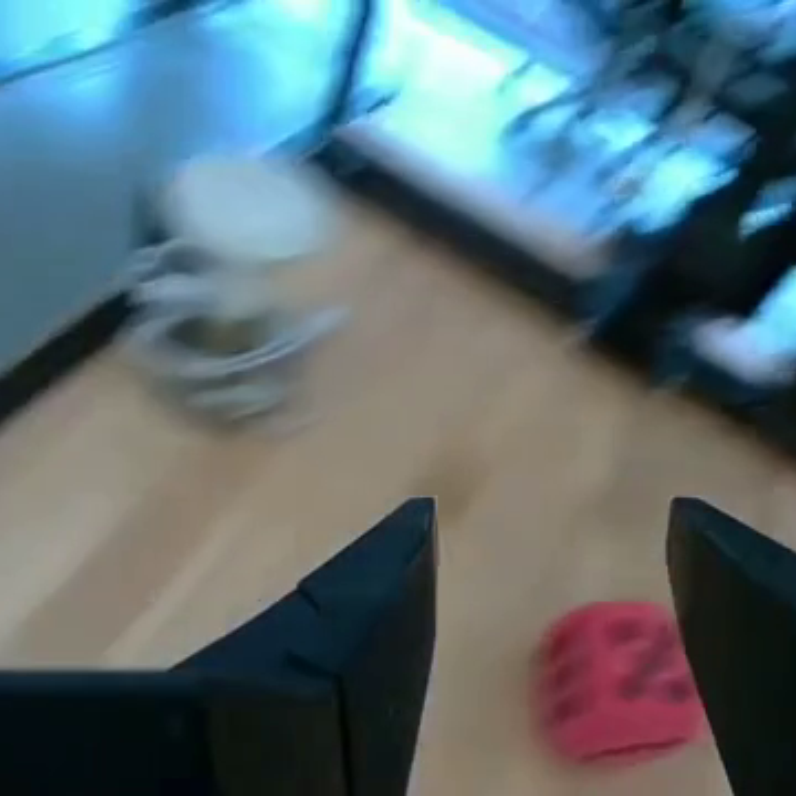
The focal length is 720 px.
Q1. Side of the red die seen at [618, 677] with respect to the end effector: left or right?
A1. right

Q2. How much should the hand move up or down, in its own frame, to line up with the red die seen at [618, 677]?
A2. Down 23.6 centimetres.

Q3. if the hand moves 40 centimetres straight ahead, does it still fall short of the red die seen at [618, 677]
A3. No.

